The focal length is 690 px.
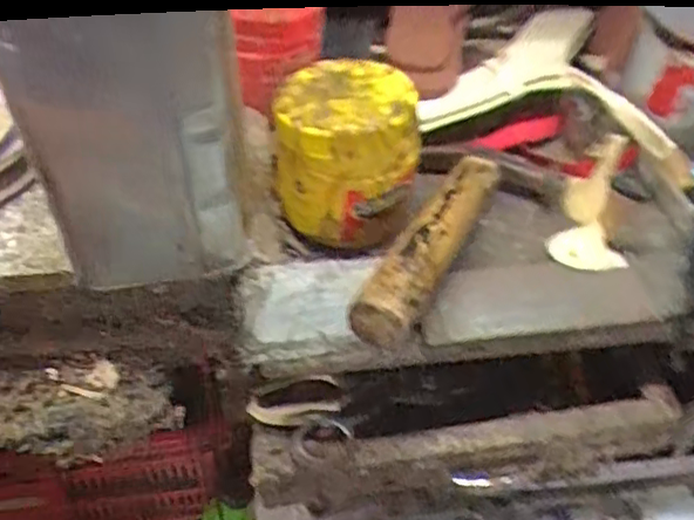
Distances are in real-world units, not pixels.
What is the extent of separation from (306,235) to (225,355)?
0.339ft

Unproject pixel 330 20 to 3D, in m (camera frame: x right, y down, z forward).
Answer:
(-0.014, -0.193, 0.553)

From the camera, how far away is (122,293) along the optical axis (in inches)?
17.16

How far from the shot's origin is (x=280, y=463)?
0.444m

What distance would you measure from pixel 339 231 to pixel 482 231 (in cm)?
11.2

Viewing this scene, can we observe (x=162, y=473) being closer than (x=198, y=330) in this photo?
No

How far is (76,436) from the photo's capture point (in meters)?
0.462

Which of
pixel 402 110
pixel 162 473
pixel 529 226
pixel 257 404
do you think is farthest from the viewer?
pixel 162 473

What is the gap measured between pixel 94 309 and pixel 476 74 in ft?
1.180

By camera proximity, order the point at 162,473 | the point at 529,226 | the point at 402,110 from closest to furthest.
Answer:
the point at 402,110 → the point at 529,226 → the point at 162,473

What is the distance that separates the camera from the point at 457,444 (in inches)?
18.12

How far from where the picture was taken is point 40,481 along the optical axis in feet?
2.464

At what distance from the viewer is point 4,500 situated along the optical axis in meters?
0.773

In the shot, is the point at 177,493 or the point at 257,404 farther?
the point at 177,493

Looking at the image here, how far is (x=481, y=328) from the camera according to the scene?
0.439 meters

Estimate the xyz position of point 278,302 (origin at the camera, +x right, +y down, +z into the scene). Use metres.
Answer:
(-0.043, 0.027, 0.429)

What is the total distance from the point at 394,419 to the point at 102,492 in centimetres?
46.7

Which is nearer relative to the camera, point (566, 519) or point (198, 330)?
point (198, 330)

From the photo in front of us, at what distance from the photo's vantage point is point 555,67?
54.7 cm

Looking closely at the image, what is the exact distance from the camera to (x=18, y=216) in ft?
1.439

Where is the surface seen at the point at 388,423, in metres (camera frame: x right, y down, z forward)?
(0.029, 0.115, 0.482)

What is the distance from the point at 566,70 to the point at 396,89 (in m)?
0.173

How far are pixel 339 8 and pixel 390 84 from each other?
0.512ft
